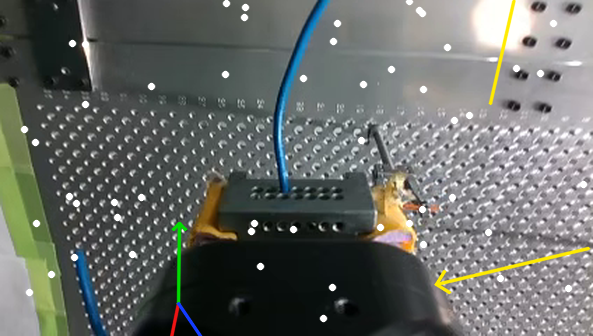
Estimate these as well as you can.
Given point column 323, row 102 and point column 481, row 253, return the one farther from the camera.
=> point column 481, row 253
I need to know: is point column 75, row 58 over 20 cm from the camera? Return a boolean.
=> true
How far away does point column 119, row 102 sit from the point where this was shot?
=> around 43.6 cm
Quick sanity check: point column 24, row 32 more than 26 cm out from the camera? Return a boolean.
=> true
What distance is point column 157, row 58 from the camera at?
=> around 41.4 cm
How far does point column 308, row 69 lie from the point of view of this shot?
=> around 41.9 cm
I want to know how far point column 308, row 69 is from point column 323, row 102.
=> around 4.0 cm
